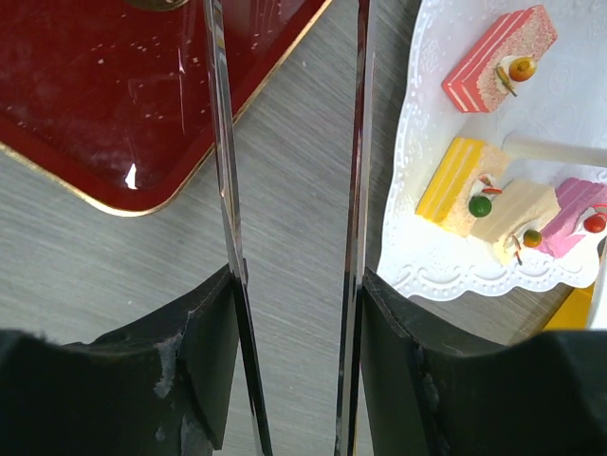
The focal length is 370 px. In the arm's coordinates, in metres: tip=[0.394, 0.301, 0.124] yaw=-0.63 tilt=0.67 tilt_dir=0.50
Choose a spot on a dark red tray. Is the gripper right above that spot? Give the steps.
Dark red tray: at (104, 85)
Going straight down, the gripper lands at: (250, 214)
Error right in the picture ≈ -0.075 m
Error up in the picture ≈ 0.076 m
Picture right, in the arm's axes = (cos(yaw), sin(yaw)) = (cos(-0.63), sin(-0.63)) = (0.808, -0.589)
Picture up, in the arm's axes = (-sin(yaw), cos(yaw)) = (0.589, 0.808)
Move = error right × picture right + error up × picture up = -0.075 × (0.808, -0.589) + 0.076 × (0.589, 0.808) = (-0.016, 0.106) m
Goal = tip + move = (0.394, 0.301) + (-0.016, 0.106) = (0.378, 0.407) m
Length of the move = √((-0.016)² + 0.106²) = 0.107 m
Lined up (within 0.02 m)? 0.107 ≥ 0.02, so no
